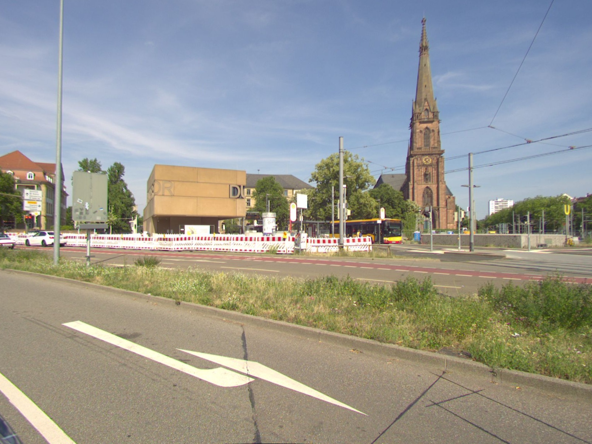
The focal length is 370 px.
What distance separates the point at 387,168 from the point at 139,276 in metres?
18.4

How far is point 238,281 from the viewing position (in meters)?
9.35

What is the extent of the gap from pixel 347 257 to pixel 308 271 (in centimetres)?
759

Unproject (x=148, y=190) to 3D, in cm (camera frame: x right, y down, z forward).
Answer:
(-1697, -352, 4143)

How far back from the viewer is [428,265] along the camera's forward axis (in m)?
16.6

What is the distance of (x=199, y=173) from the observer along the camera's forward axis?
36.0m

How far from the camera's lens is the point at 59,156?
13.2m

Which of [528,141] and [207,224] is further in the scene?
[207,224]

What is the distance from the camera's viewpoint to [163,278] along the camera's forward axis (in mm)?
9773

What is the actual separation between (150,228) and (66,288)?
29891mm

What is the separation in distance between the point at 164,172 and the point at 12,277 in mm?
24519

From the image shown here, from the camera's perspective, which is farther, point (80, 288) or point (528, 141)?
point (528, 141)

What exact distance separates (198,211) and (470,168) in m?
24.0

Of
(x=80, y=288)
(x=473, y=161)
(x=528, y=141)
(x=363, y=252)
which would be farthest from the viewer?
(x=473, y=161)

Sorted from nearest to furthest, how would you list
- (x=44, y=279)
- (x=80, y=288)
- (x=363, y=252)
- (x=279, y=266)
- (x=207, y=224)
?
1. (x=80, y=288)
2. (x=44, y=279)
3. (x=279, y=266)
4. (x=363, y=252)
5. (x=207, y=224)

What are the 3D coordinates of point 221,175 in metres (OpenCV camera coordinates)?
(-7.65, -4.54, 37.01)

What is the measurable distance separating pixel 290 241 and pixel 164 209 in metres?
18.2

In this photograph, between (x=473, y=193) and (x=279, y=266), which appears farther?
(x=473, y=193)

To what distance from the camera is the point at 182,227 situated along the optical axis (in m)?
38.6

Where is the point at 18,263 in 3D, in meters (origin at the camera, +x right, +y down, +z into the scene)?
(-10.63, 1.54, 13.47)

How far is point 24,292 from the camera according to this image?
27.4 ft

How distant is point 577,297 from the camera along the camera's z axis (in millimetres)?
5496

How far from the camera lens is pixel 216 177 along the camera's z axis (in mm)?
36784
